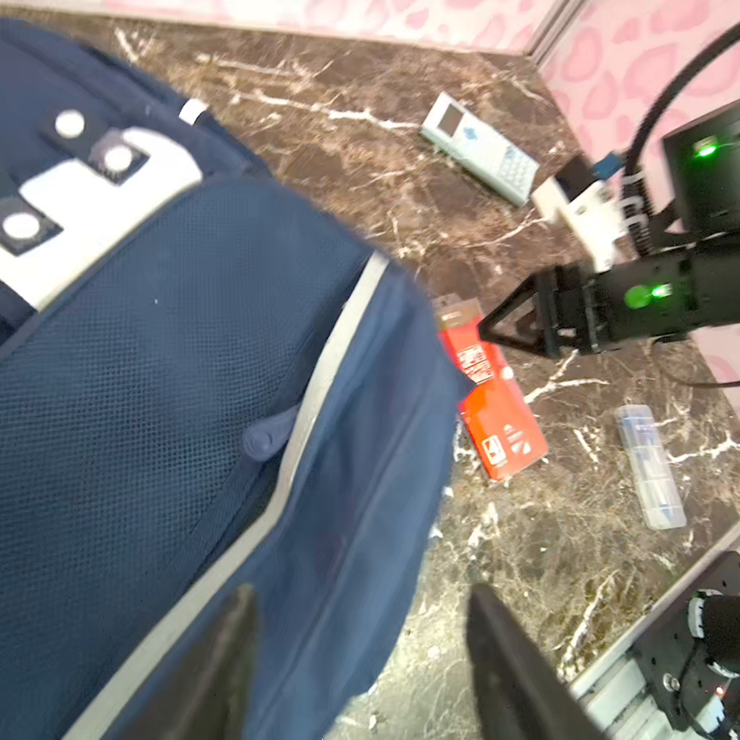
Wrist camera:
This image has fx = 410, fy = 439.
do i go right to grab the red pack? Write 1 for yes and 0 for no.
1
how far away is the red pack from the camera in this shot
Estimated at 41.5 cm.
